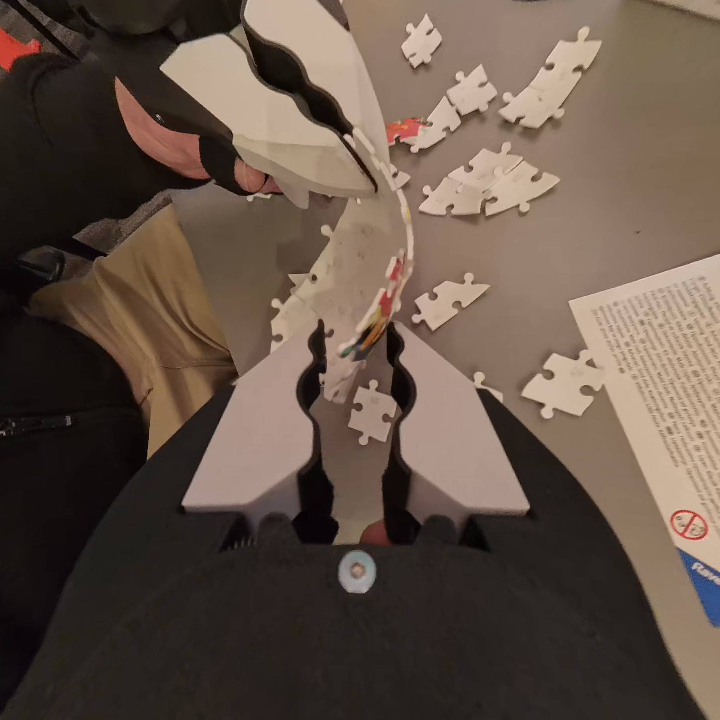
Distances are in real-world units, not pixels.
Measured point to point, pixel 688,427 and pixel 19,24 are 382 cm apart.
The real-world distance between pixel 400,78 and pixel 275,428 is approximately 28 cm.
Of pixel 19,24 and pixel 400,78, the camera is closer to pixel 400,78.
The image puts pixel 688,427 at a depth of 15 cm.
